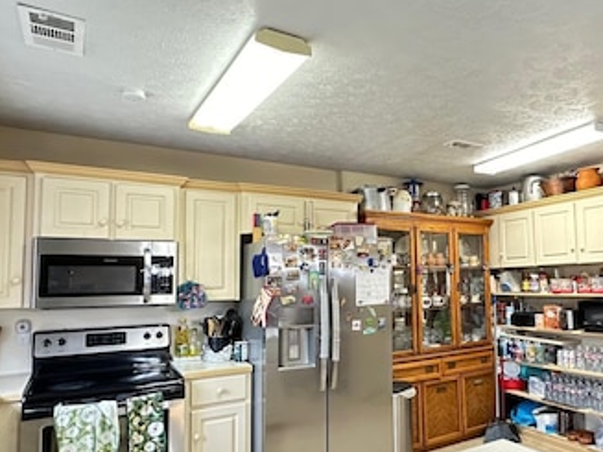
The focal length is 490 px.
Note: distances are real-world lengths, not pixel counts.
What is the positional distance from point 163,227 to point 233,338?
901mm

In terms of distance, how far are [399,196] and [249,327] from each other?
173 cm

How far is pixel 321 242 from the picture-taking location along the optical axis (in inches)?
135

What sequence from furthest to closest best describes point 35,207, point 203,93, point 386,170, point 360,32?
1. point 386,170
2. point 35,207
3. point 203,93
4. point 360,32

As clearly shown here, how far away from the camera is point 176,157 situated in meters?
3.99

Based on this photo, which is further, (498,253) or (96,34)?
(498,253)

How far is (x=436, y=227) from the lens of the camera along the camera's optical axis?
172 inches

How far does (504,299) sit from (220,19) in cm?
368

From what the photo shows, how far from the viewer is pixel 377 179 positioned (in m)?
4.57

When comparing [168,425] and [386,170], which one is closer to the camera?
[168,425]

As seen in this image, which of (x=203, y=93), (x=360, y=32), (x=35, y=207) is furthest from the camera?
(x=35, y=207)

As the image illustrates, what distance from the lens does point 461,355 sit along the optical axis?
425cm

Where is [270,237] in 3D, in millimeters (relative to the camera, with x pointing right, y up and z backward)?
(-167, -81, -3366)

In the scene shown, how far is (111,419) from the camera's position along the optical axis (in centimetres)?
281

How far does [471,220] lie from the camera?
449 cm

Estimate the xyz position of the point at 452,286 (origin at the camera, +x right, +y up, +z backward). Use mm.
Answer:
(1420, -569, -4366)

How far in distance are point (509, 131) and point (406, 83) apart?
1053 mm

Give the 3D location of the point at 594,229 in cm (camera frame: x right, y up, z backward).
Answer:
(229, -2, -346)

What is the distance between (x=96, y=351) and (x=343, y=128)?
7.11 ft

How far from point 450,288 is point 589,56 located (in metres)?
2.71

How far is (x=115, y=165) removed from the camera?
384 centimetres

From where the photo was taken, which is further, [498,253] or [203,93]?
[498,253]

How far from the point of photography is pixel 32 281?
3.33 m
